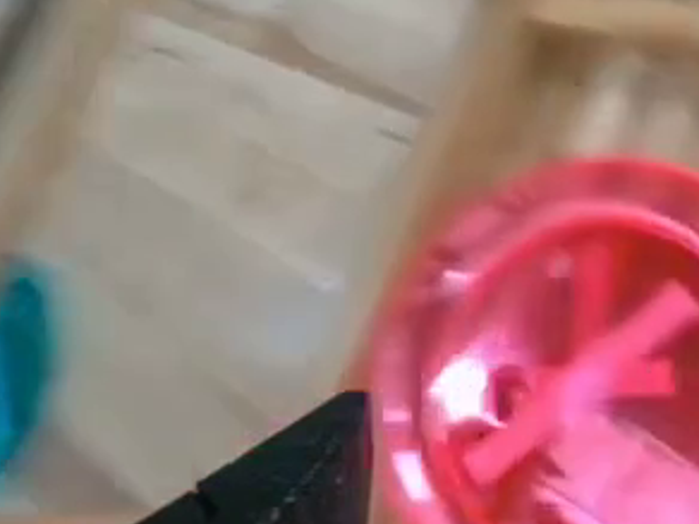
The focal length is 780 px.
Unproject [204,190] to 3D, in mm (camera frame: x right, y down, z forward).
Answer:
(-74, -38, 431)

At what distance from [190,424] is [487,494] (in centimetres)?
17.0

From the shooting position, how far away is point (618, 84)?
0.931ft

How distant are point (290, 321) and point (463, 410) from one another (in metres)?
0.108

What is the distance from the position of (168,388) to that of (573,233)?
22.6 cm

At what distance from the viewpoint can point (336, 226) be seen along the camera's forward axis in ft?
1.181

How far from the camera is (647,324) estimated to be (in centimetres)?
24.6

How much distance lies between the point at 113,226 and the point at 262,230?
0.125 metres

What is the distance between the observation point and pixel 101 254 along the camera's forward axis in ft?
1.563

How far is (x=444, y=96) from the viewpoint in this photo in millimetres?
305

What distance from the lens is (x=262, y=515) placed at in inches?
2.74

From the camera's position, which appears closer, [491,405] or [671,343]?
[671,343]

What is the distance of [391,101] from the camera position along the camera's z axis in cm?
36.0

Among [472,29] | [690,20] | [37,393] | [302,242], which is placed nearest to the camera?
[690,20]

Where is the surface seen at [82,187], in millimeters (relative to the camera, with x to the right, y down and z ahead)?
(-161, -45, 511)

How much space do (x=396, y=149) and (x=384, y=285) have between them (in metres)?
0.076

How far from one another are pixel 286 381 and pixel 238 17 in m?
0.222

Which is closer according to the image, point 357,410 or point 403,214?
point 357,410

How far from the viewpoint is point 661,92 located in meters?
0.271

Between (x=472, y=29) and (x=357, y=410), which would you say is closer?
(x=357, y=410)

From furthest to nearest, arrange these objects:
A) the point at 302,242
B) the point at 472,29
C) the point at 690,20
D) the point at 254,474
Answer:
the point at 302,242 → the point at 472,29 → the point at 690,20 → the point at 254,474

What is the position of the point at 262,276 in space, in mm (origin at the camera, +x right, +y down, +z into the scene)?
(-40, 7, 383)

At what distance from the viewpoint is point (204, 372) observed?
389 millimetres
